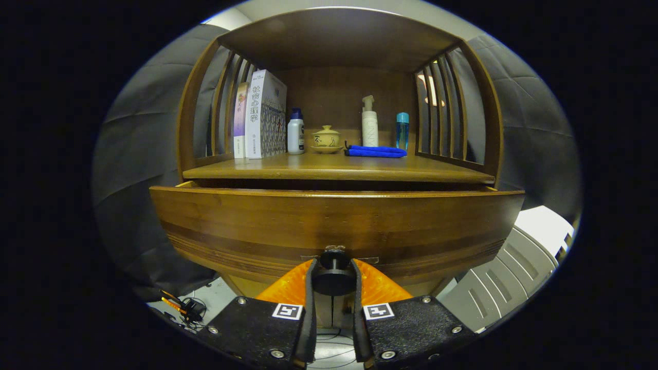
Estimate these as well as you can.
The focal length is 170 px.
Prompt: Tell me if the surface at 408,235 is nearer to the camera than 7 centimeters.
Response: No.

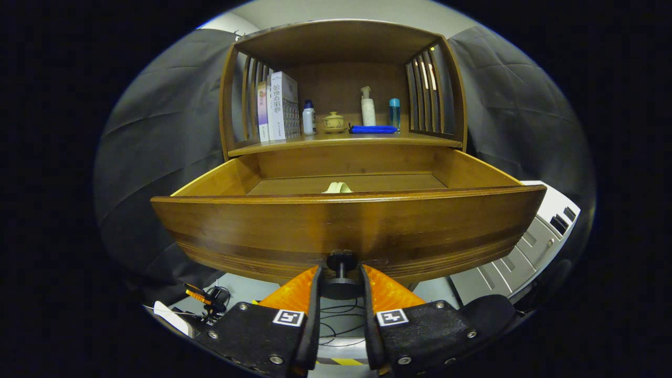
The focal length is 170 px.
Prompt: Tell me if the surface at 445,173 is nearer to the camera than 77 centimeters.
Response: Yes.

